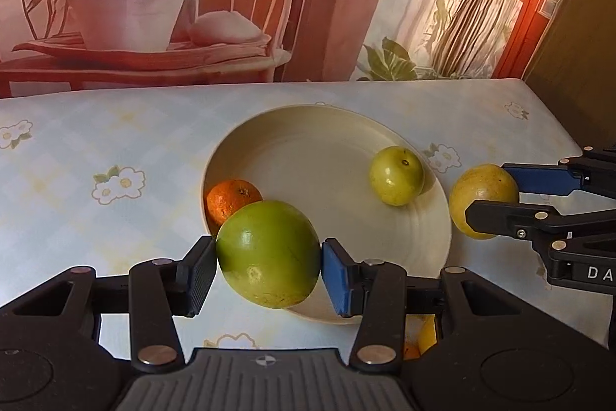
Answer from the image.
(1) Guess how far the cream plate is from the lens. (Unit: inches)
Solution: 12.4
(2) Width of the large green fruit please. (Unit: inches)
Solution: 1.6
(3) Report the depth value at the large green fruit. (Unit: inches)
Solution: 5.3
